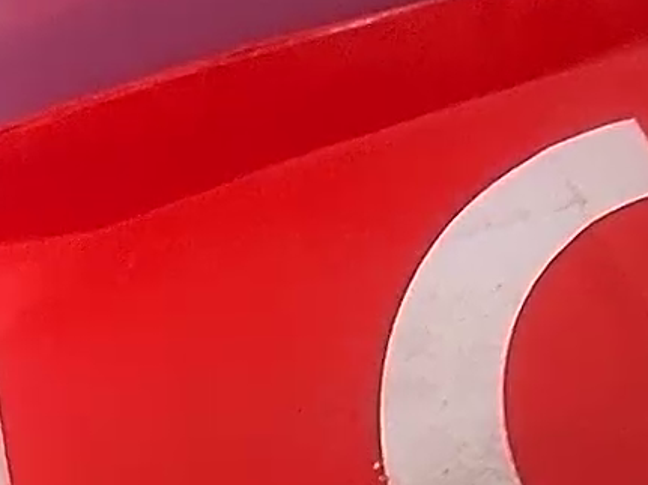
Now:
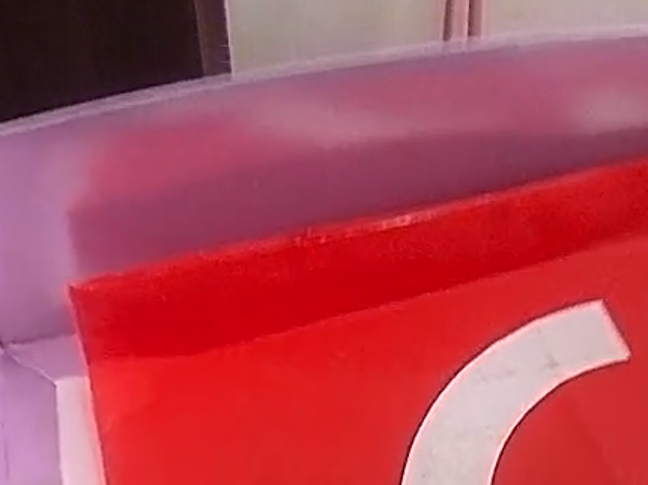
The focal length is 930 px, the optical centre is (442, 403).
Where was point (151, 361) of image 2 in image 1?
[49, 241]
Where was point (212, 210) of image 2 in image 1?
[110, 38]
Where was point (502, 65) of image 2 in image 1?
out of view
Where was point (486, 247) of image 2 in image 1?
[478, 55]
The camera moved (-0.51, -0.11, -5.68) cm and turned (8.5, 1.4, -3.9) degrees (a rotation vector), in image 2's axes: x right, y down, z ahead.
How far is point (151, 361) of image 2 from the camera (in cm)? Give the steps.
In image 1: (49, 241)
Lens distortion: too large to triangulate
Depth ≈ 22.5 cm
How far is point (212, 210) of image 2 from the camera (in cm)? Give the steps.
In image 1: (110, 38)
Lens distortion: too large to triangulate
Depth ≈ 21.6 cm
